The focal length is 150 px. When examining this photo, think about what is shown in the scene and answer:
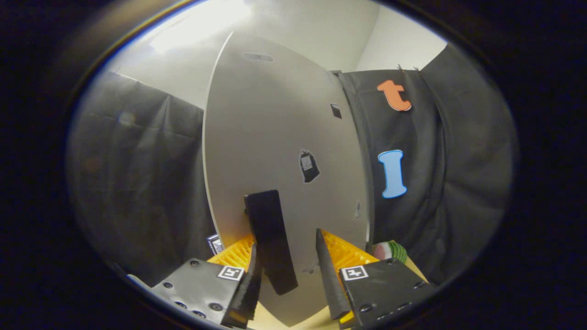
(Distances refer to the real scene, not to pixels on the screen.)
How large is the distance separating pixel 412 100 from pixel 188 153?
147.4cm

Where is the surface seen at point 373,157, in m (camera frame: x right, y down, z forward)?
(0.444, -0.087, 0.792)

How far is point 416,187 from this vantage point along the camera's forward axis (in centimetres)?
67.7

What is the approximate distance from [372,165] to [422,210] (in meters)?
0.484

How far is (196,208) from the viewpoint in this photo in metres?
0.763

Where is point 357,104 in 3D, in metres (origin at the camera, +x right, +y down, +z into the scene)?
(0.375, -0.474, 0.801)

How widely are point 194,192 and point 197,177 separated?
0.379 ft

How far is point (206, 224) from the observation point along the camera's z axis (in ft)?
2.633

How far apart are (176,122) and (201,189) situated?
1.756ft

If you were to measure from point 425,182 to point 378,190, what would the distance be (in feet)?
1.055

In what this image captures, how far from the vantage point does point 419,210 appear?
2.190 feet

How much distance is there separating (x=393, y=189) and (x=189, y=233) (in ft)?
4.161

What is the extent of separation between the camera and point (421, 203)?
0.660 meters

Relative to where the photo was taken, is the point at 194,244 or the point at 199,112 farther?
the point at 199,112

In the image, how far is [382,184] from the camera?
779 millimetres

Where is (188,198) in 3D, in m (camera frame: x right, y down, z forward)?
(-0.664, 0.191, 0.730)

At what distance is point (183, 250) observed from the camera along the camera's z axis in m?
0.587

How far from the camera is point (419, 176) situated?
2.179ft

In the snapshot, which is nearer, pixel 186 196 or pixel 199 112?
pixel 186 196

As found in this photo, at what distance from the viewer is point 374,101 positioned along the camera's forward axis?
74.7 centimetres
